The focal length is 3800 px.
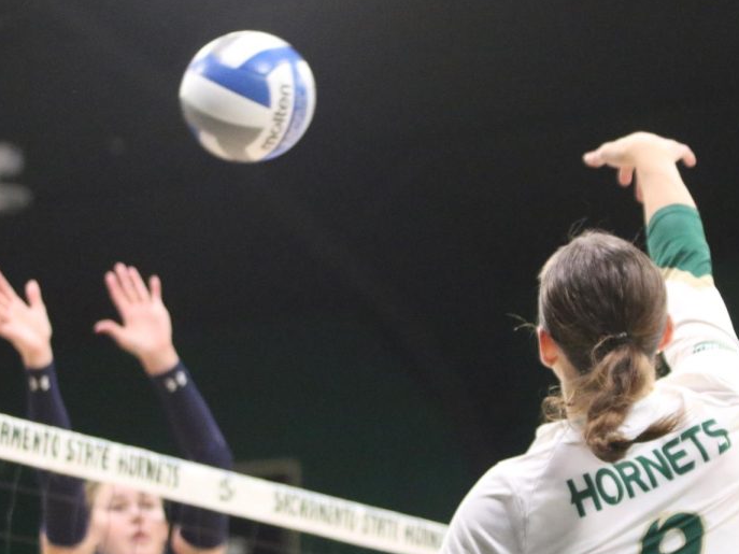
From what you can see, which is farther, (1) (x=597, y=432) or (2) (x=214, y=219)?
(2) (x=214, y=219)

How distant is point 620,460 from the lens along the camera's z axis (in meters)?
5.33

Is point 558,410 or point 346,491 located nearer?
point 558,410

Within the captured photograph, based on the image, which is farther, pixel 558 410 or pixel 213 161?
pixel 213 161

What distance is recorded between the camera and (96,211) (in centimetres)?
2649

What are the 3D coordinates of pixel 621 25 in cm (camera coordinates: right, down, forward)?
(142, -142, 2147)

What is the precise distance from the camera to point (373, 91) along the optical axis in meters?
23.3

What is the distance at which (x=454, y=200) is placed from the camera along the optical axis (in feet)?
84.5

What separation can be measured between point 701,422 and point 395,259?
20.5 metres

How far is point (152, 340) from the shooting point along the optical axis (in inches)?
488

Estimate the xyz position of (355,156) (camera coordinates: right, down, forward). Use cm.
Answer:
(-9, -78, 2467)

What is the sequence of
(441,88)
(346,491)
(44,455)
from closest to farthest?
(44,455) → (441,88) → (346,491)

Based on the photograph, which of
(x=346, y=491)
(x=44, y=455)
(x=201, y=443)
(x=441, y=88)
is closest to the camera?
(x=44, y=455)

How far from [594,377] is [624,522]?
0.69 ft

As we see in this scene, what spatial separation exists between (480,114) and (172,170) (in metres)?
2.42

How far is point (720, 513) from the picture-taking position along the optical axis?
17.8 ft

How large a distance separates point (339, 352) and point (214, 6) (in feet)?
26.5

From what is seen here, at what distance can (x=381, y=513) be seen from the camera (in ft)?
38.8

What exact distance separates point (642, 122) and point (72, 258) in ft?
17.6

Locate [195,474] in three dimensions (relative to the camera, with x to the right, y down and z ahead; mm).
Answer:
(-510, 580, 11141)

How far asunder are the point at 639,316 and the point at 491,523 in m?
0.37

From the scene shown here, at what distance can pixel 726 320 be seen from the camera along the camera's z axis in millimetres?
5933

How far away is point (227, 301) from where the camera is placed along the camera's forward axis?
28.7 metres
